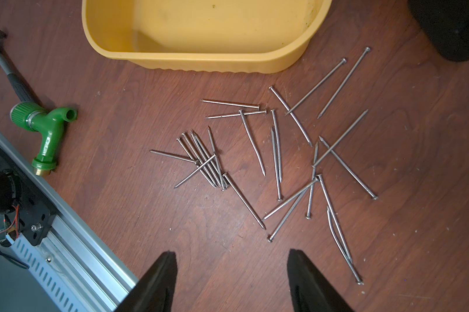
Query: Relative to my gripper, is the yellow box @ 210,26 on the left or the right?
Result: Left, that's it.
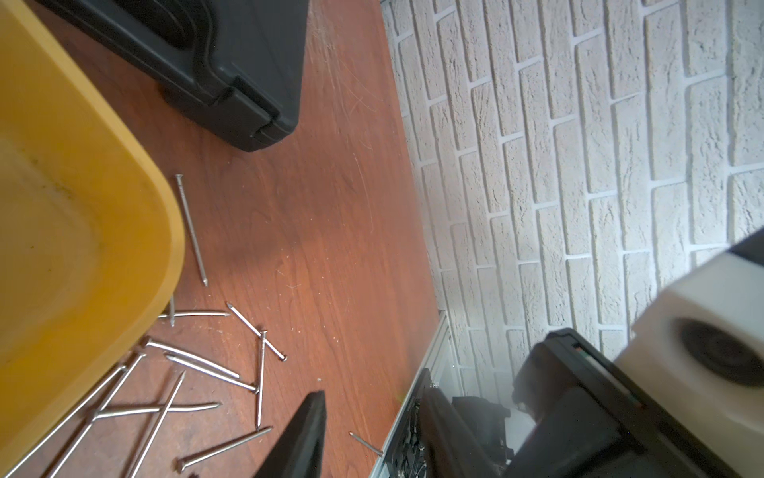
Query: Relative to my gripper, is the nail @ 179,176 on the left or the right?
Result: Left, that's it.
